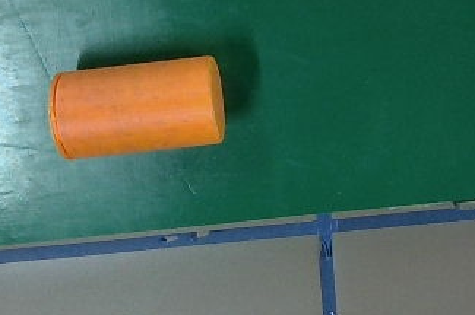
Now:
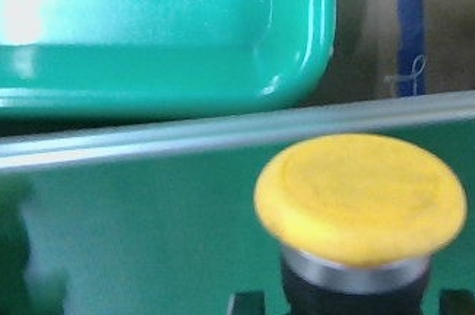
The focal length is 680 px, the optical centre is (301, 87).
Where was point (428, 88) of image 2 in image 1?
out of view
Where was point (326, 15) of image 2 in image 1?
out of view
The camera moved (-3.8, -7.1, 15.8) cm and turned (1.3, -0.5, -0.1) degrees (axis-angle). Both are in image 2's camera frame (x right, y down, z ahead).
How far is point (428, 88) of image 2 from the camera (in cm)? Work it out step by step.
Same point in image 1: out of view, so can't triangulate
Depth ≈ 26.2 cm
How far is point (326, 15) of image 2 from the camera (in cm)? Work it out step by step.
Same point in image 1: out of view, so can't triangulate
Depth ≈ 22.3 cm
